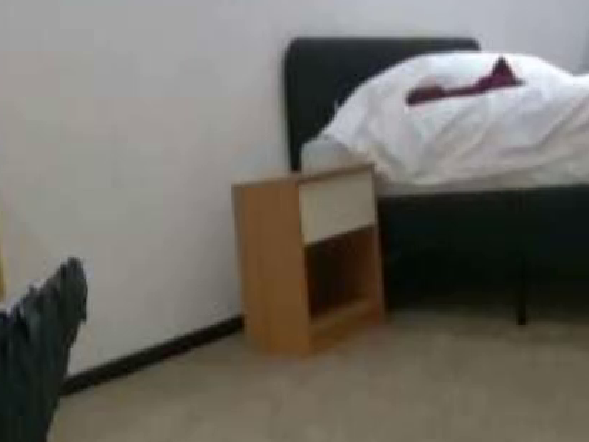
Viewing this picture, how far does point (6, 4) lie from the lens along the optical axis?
2188mm

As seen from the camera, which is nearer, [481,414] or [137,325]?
[481,414]

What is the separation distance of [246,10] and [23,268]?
3.910 feet

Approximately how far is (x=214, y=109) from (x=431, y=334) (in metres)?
1.05

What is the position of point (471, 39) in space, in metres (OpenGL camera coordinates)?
(0.992, 0.759, -3.953)

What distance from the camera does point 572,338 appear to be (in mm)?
2016

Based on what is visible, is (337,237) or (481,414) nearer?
(481,414)

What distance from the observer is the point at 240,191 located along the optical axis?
246.6cm

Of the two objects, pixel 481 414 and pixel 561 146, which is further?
pixel 561 146

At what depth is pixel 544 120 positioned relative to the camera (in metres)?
2.17

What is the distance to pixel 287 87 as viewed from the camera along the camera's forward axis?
9.783 feet

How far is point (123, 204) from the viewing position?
7.981ft

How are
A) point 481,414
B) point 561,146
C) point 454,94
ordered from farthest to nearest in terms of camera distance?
point 454,94, point 561,146, point 481,414

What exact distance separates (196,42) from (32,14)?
0.63m

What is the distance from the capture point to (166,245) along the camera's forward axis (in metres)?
2.54

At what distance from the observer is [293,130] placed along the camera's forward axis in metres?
2.98

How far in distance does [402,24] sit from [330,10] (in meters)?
0.53

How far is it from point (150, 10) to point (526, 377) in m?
1.60

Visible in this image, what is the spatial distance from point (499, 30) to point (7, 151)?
2983 millimetres

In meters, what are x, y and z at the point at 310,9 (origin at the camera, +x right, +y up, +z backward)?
(0.069, 0.686, -3.087)

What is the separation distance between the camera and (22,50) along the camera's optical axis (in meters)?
2.21

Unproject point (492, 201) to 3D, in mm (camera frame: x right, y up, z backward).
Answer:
(665, 46, -2336)

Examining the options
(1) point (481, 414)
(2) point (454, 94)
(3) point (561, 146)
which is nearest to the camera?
(1) point (481, 414)
